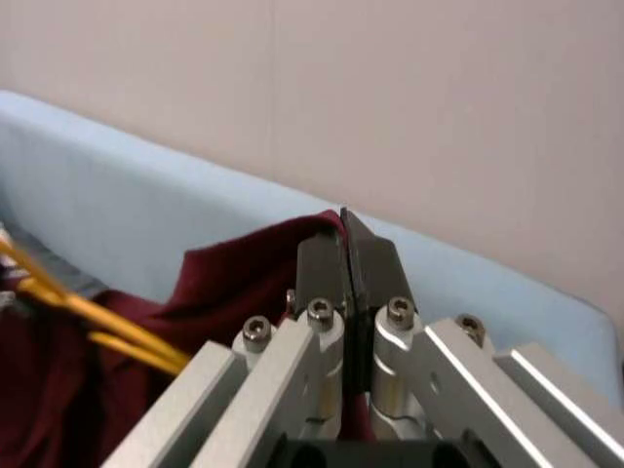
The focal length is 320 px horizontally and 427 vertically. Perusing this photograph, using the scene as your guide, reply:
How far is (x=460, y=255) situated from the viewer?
51.9 centimetres

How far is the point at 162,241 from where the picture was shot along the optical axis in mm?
775

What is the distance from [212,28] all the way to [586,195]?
0.717 m

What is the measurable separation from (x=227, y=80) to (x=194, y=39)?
9.7 centimetres

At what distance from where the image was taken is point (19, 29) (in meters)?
0.902

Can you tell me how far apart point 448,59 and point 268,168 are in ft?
1.307

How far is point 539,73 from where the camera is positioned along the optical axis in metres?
0.464

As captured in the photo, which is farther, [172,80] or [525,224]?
[172,80]

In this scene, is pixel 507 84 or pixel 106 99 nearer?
pixel 507 84

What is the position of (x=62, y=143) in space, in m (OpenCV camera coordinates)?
(-0.648, -0.184, 0.822)

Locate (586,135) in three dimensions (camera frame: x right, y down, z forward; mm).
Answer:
(416, -115, 468)

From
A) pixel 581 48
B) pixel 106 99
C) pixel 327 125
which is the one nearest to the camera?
pixel 581 48

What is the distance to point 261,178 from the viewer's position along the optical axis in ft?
2.401

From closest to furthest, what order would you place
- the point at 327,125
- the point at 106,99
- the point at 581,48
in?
1. the point at 581,48
2. the point at 327,125
3. the point at 106,99

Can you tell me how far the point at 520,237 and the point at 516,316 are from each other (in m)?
0.136

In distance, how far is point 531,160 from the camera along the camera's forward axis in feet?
1.666

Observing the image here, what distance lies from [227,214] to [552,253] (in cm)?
60.7

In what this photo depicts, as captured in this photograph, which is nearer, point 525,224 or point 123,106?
point 525,224

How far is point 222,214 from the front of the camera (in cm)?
67.0

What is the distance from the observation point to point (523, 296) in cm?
47.5

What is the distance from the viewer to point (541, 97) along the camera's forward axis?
0.474 m

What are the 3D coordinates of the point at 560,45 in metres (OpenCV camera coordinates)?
(0.357, -0.205, 0.444)

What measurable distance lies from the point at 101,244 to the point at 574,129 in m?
1.096
